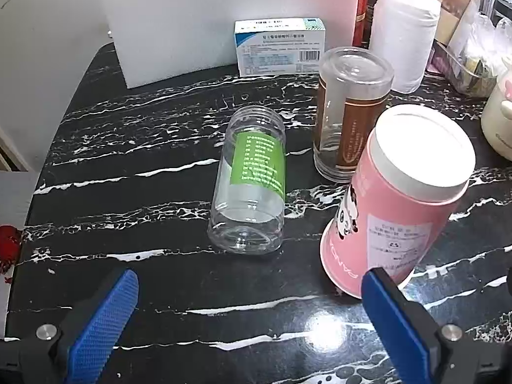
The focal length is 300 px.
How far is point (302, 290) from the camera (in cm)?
23.2
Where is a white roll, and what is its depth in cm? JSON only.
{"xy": [405, 17], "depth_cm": 29.5}
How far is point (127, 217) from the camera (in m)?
0.29
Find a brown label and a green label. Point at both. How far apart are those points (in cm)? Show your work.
Brown label: pixel (361, 115), depth ≈ 21.9 cm
Green label: pixel (257, 164), depth ≈ 24.0 cm
Gap across the image ≈ 8.8 cm
Depth gap = 24.0 − 21.9 = 2.1 cm
Total distance = √(gap across the image² + depth gap²) = √(8.8² + 2.1²) = 9.0 cm
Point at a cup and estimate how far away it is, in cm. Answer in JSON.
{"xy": [416, 166], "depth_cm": 13.0}
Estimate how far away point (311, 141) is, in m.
0.33
